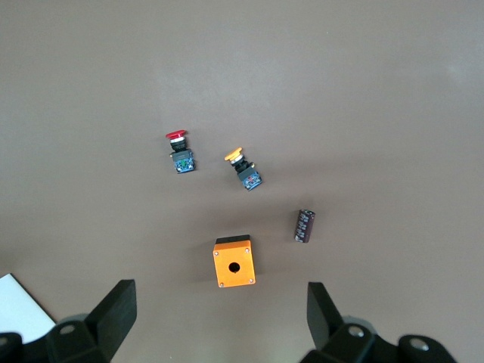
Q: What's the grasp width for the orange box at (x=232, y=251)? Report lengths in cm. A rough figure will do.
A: I'd estimate 7 cm.
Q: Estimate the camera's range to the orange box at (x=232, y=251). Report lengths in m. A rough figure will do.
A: About 0.55 m from the camera.
